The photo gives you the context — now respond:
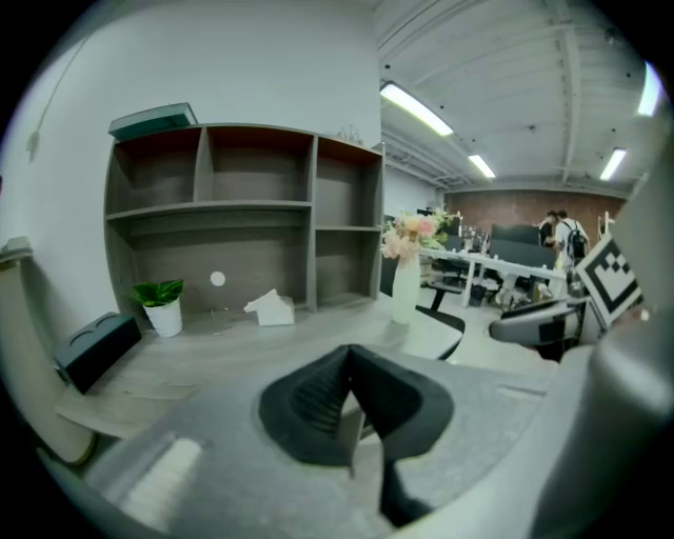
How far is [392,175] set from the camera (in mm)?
3420

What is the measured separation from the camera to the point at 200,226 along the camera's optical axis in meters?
0.378

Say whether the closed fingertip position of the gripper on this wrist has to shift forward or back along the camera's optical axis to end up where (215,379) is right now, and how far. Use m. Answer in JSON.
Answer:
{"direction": "forward", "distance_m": 0.101}

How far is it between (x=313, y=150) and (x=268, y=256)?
1.178 feet

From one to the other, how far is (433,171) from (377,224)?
4.250 m

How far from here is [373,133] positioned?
56.6cm

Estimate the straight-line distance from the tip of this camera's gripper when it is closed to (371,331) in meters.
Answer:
0.322

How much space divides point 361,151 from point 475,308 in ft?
8.122

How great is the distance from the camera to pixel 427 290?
2616mm

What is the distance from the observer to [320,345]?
0.343 metres

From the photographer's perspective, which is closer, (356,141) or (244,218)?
(244,218)

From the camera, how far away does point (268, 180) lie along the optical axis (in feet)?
1.474

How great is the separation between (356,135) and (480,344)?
1.884m

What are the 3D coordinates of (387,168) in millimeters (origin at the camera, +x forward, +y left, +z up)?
(3329, -1043, 2322)

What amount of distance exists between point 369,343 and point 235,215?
1.713 feet

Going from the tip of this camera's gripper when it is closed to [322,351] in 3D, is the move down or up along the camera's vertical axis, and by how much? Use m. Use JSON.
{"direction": "down", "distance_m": 0.132}

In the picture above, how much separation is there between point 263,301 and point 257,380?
0.202 metres

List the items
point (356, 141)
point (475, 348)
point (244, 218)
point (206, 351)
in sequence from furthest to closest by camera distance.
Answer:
1. point (475, 348)
2. point (356, 141)
3. point (244, 218)
4. point (206, 351)

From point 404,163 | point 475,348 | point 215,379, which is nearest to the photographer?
point 215,379

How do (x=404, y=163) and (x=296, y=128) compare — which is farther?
(x=404, y=163)

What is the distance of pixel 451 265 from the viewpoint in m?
2.975

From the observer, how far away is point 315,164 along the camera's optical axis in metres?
0.395

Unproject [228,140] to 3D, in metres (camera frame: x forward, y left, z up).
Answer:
(0.325, 0.329, 0.365)

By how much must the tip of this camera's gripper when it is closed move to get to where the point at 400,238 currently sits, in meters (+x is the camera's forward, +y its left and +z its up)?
(0.217, -0.116, 0.116)

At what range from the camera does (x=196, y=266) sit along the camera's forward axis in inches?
15.88

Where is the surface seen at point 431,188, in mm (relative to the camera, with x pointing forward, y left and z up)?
(4067, -2609, 2318)

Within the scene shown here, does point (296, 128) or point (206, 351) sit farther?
point (296, 128)
